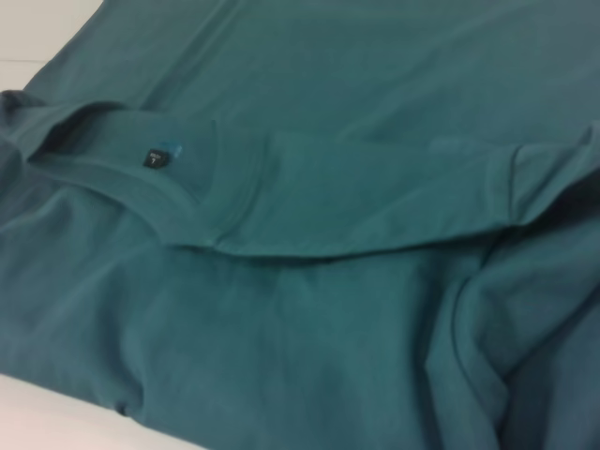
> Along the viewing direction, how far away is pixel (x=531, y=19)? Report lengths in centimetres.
36.5cm
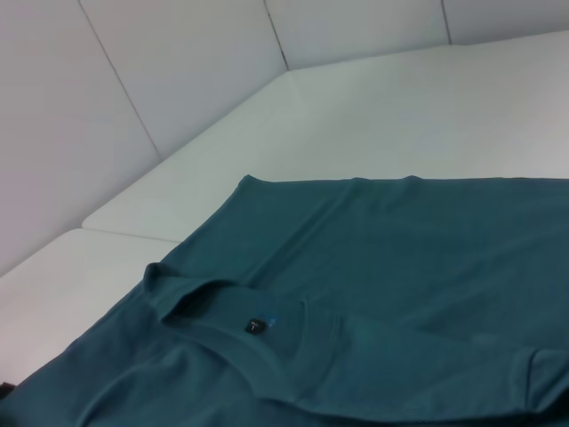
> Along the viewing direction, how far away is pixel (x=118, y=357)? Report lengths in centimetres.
51.8cm
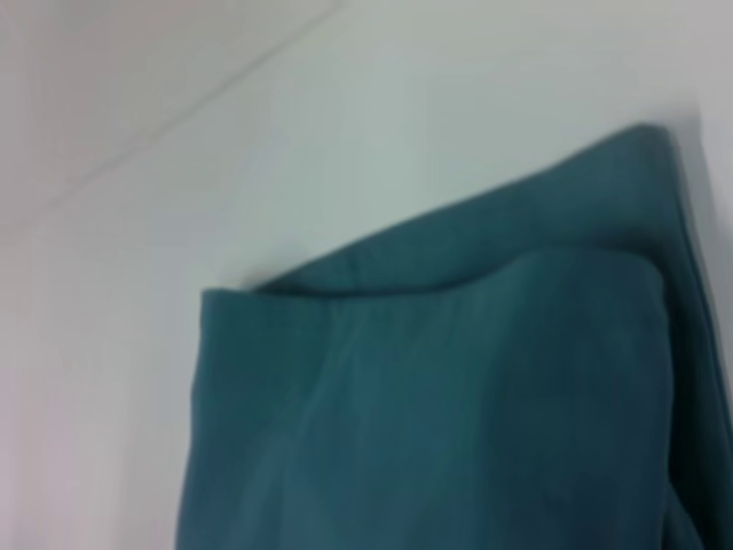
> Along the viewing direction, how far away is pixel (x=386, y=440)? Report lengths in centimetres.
28.5cm
